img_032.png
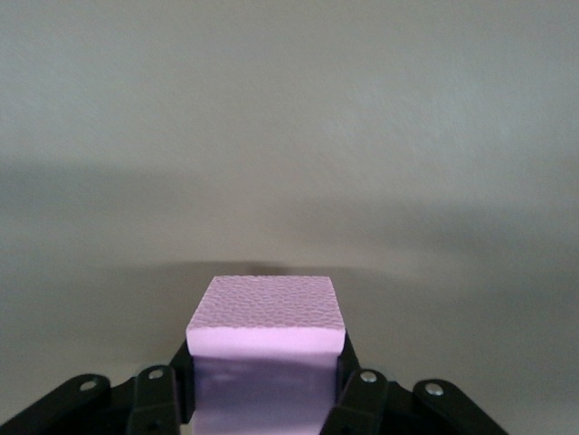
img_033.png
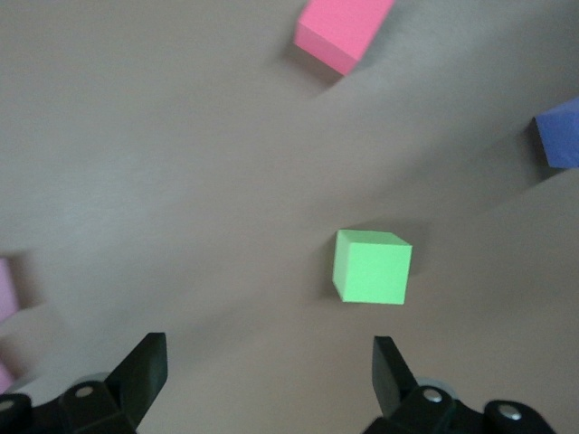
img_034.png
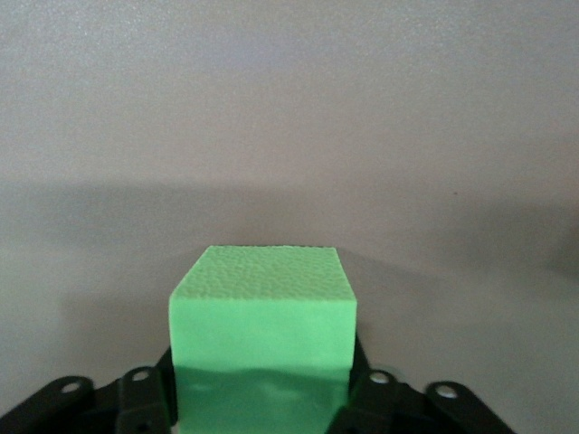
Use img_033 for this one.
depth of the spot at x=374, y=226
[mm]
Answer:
385
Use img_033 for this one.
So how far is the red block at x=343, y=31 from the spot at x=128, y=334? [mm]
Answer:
381
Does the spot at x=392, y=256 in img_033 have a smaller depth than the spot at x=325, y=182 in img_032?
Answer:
No.
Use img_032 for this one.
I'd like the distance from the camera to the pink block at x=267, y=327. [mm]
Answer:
121
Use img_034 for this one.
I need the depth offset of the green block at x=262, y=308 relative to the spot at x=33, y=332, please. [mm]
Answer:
-78
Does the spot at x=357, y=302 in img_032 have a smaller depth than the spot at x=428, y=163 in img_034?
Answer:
No.
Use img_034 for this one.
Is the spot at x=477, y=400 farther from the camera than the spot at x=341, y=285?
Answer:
No.
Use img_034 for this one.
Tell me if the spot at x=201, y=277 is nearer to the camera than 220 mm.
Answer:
Yes.
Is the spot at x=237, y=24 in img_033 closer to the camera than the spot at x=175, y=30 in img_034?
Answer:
No.
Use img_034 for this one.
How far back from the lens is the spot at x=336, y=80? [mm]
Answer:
148
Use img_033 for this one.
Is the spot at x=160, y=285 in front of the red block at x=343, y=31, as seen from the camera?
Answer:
No.
